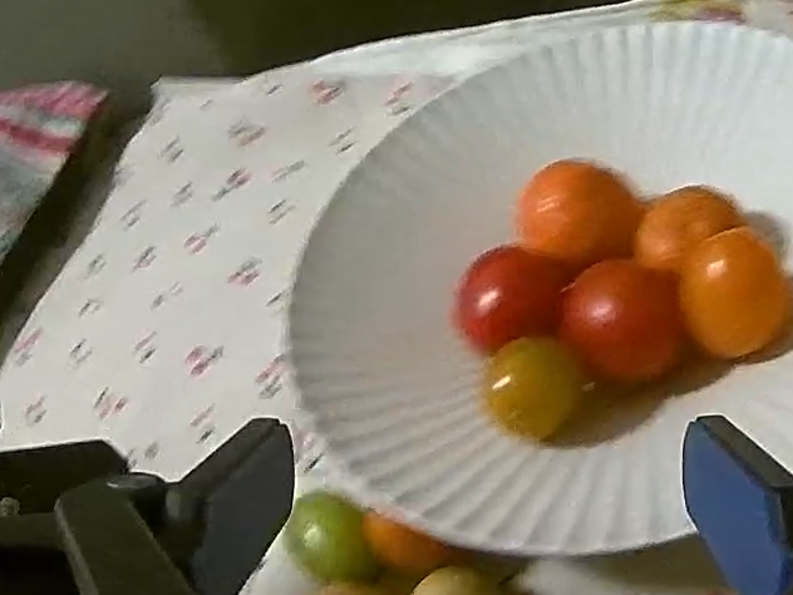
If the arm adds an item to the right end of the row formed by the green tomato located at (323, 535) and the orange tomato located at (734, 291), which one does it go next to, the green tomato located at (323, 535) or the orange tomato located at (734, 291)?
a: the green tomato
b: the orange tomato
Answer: b
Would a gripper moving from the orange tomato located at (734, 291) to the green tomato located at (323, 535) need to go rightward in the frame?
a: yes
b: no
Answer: b
